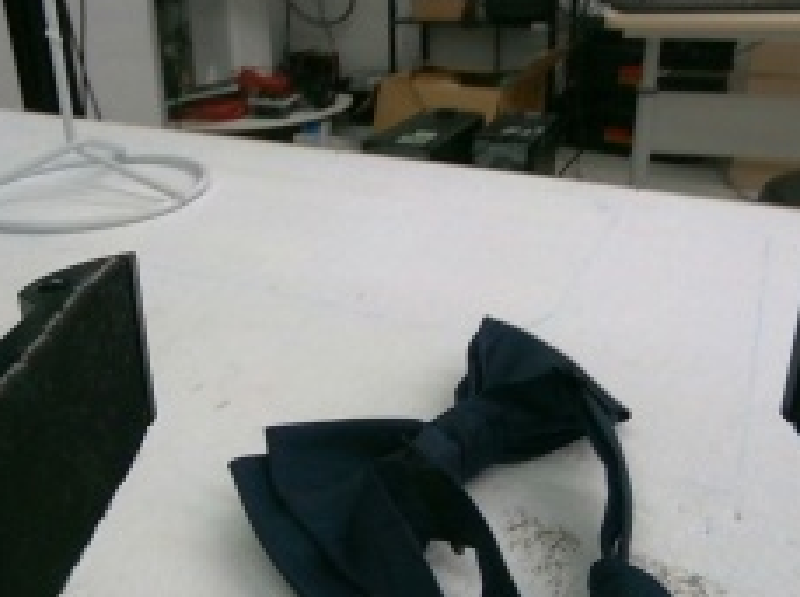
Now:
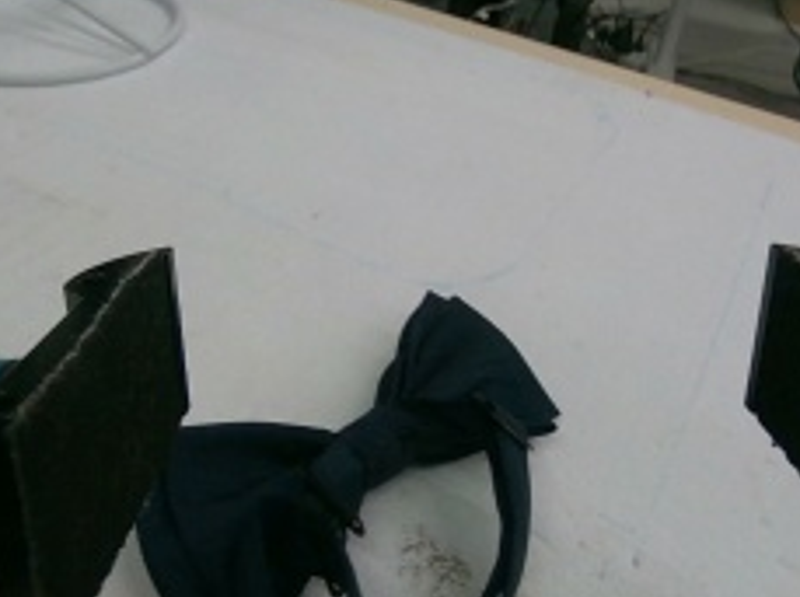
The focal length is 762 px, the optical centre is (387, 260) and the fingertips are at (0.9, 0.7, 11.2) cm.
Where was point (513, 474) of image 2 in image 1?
[610, 435]
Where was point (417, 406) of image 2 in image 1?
[500, 394]
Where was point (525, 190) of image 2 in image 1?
[548, 260]
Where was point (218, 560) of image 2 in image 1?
[337, 534]
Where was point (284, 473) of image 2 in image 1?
[385, 457]
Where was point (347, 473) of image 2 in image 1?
[446, 452]
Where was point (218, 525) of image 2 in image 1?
[332, 503]
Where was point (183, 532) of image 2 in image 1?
[297, 513]
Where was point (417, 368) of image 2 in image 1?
[491, 368]
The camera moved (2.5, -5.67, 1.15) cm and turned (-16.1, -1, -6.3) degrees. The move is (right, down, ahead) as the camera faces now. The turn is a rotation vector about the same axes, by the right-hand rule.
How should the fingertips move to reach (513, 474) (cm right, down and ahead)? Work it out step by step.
In image 1: (610, 435)
Lens distortion: small
With the camera's turn undone = (610, 435) rotated by (16.1, 1, 6.3) degrees = (610, 242)
Parallax in y = 242 - 474 = -232 px
Pixels from centre = 242 - 260 = -18 px
Depth = (focal length * move down - pixels from centre * move ahead) / parallax = (762 * (-5.67) - (-18) * 1.15) / (-232) = (-4320.54 - (-20.7)) / (-232) = -4299.84 / (-232) = 18.5 cm
Right of the camera = (x - centre x) * depth / focal length = (513 - 387) * 18.5 / 762 = 3.1 cm
Down from the camera = (y - centre y) * depth / focal length = (474 - 260) * 18.5 / 762 = 5.2 cm
Offset = (right, down, depth) - fingertips = (3.1, 5.2, 18.5) - (0.9, 0.7, 11.2) = (2.2, 4.5, 7.3) cm
Between the fingers? no
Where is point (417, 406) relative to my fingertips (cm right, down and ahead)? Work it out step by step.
In image 1: (500, 394)
Lens distortion: small
With the camera's turn undone = (500, 394) rotated by (16.1, 1, 6.3) degrees = (509, 191)
Parallax in y = 191 - 406 = -215 px
Pixels from centre = 191 - 260 = -69 px
Depth = (focal length * move down - pixels from centre * move ahead) / parallax = (762 * (-5.67) - (-69) * 1.15) / (-215) = (-4320.54 - (-79.35)) / (-215) = -4241.19 / (-215) = 19.7 cm
Right of the camera = (x - centre x) * depth / focal length = (417 - 387) * 19.7 / 762 = 0.8 cm
Down from the camera = (y - centre y) * depth / focal length = (406 - 260) * 19.7 / 762 = 3.8 cm
Offset = (right, down, depth) - fingertips = (0.8, 3.8, 19.7) - (0.9, 0.7, 11.2) = (-0.1, 3.1, 8.5) cm
Between the fingers? no
